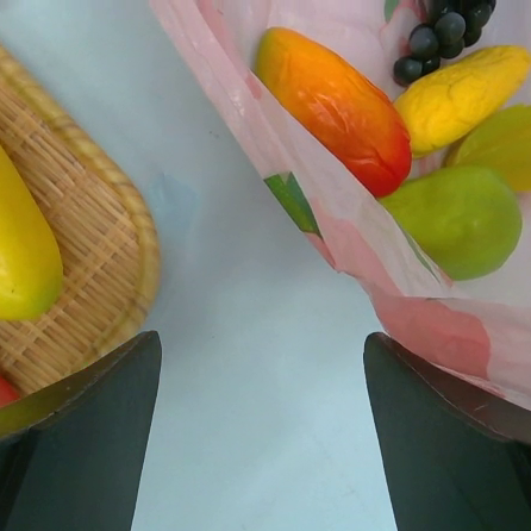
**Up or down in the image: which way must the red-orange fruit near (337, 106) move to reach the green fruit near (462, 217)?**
down

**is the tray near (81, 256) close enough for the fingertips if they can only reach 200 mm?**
yes

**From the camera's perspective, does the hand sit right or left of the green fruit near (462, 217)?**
left

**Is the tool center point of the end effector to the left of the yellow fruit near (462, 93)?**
yes

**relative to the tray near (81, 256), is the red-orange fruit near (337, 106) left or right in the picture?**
right

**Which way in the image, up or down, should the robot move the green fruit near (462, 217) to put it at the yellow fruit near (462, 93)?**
up

